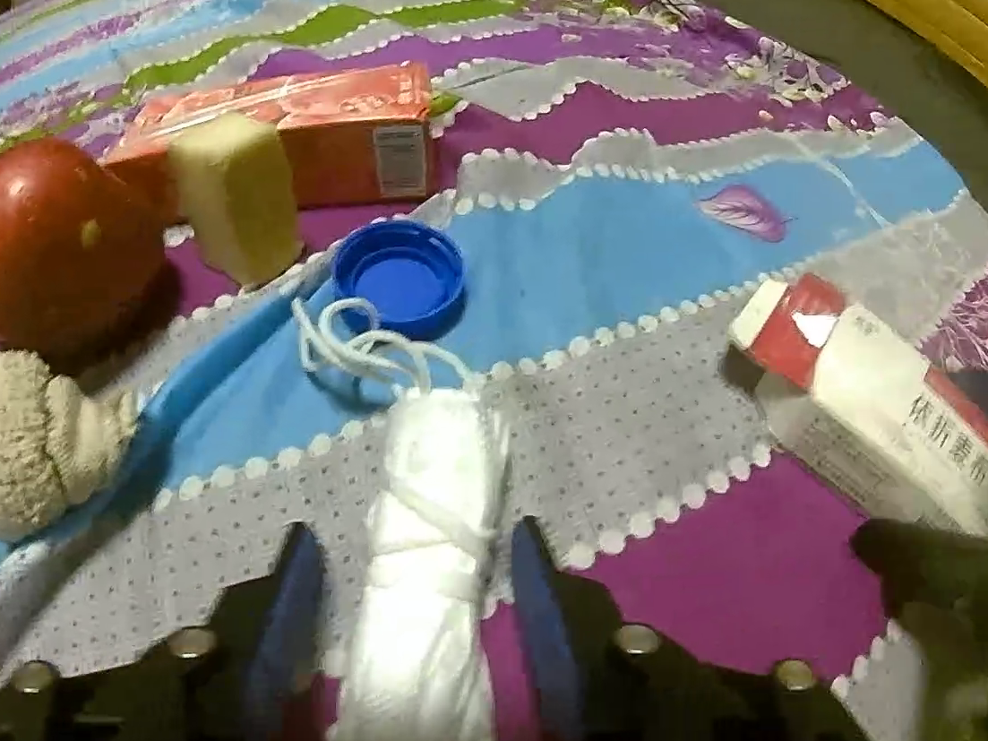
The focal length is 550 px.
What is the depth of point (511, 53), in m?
0.276
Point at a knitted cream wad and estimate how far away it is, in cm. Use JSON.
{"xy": [26, 432], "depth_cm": 10.1}
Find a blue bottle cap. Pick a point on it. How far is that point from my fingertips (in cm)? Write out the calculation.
Where the fingertips would meet: at (416, 551), depth ≈ 13.1 cm
Blue bottle cap: at (400, 280), depth ≈ 16.6 cm
Forward = object depth − fingertip depth = 16.6 − 13.1 = 3.5 cm
Right of the fingertips ≈ -0.5 cm
Down from the fingertips ≈ -7.4 cm
Distance = √(forward² + right² + down²) = √(3.5² + (-0.5)² + (-7.4)²) = 8.2 cm
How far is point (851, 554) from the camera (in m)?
0.110
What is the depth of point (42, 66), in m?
0.321
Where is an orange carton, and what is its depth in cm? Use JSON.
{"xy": [339, 135], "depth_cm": 17.4}
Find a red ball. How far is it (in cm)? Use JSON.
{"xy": [55, 251], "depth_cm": 12.0}
